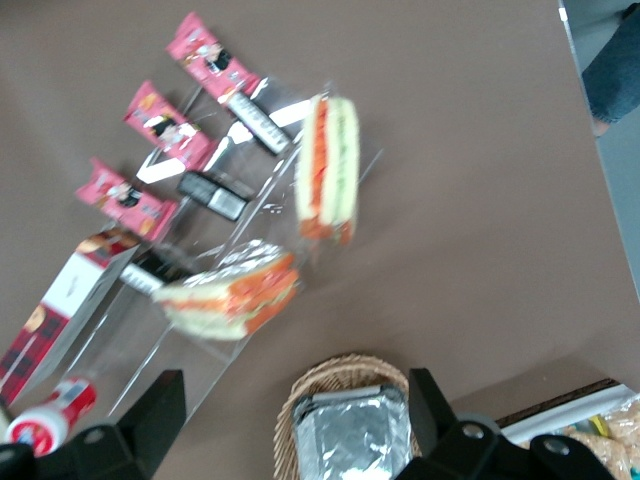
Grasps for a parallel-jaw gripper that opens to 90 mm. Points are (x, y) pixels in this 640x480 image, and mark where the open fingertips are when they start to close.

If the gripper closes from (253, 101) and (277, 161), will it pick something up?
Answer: No

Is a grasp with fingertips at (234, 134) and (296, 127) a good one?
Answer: No

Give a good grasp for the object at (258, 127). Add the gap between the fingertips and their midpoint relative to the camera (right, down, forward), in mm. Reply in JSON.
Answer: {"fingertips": [[246, 143], [278, 111]], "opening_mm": 51, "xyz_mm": [-69, -126, 428]}

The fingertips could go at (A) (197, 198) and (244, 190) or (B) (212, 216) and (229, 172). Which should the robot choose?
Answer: B

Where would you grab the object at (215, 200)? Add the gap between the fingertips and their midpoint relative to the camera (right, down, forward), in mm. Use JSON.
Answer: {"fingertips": [[208, 214], [230, 174]], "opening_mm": 53, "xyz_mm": [-120, -53, 439]}

